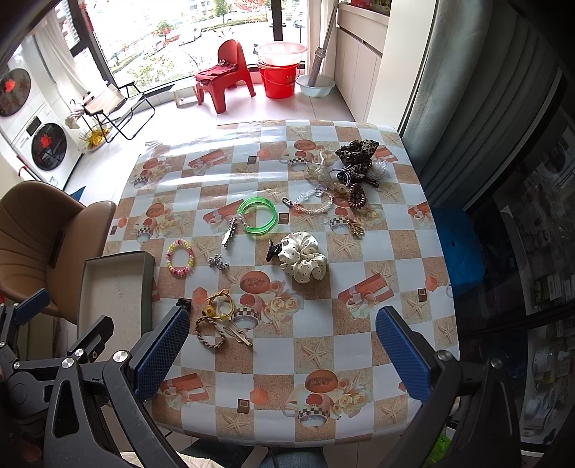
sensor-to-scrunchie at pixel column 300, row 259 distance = 0.370 m.
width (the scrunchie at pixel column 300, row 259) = 0.066 m.
